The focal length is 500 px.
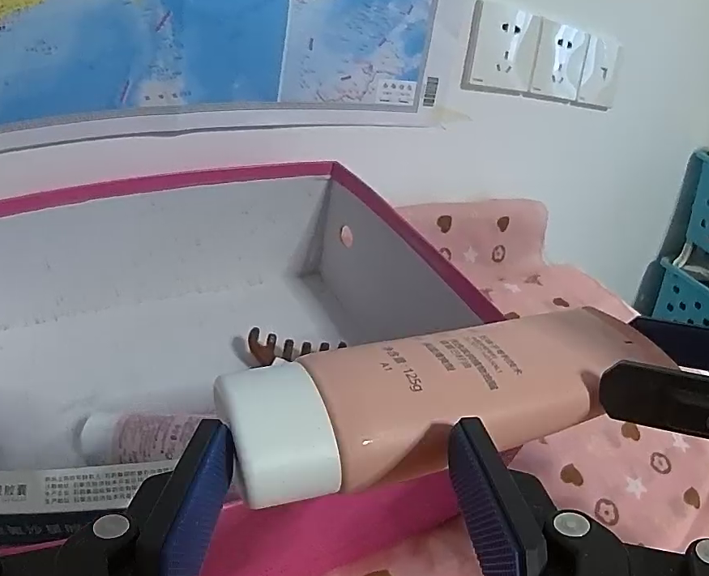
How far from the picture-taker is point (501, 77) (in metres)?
0.44

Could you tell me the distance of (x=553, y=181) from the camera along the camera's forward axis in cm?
56.4

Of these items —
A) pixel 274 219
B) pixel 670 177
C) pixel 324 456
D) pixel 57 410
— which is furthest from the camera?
pixel 670 177

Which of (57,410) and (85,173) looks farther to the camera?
(85,173)

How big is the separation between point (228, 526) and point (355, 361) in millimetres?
73

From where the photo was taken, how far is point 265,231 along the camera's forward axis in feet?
1.25

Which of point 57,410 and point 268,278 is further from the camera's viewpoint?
point 268,278

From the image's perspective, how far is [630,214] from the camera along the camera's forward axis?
0.70 metres

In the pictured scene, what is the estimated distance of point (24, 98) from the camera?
0.868ft

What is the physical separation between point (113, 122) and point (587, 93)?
1.628ft

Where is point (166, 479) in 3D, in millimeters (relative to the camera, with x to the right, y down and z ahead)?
(-38, 39, 91)

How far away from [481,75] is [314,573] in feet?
1.39

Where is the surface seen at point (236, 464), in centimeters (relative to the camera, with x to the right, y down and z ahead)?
(-2.9, 4.3, 11.4)

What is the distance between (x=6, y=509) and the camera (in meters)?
0.13

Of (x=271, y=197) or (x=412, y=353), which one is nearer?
(x=412, y=353)

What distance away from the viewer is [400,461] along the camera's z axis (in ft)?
0.39

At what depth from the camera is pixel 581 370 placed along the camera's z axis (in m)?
0.15

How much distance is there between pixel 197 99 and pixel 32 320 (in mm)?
205

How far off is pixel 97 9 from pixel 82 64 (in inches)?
1.54

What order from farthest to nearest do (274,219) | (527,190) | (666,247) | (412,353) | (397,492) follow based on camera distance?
(666,247) > (527,190) > (274,219) > (397,492) > (412,353)

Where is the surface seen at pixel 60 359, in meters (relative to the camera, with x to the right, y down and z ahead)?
(-0.203, 0.048, 0.300)

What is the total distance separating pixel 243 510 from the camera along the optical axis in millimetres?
144

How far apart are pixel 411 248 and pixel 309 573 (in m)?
0.20
